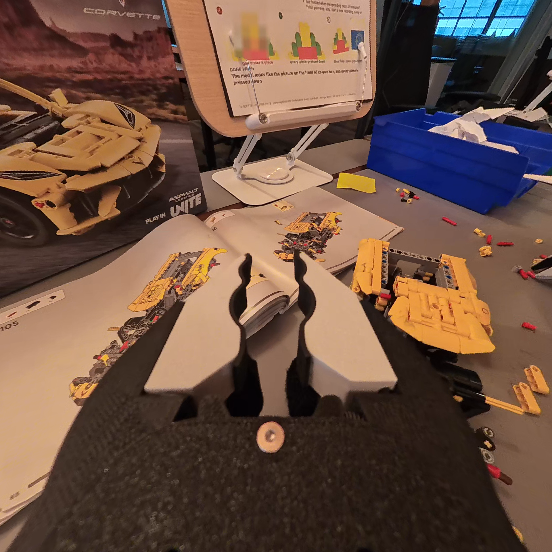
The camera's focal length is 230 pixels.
From the lens, pixel 78,157 is about 24.2 cm away.
Pixel 406,316 is at a depth of 17.5 cm.
Pixel 98,316 has a depth from the camera of 23.7 cm.
Checking pixel 519,106 against pixel 500,34, the one with less depth is pixel 519,106.
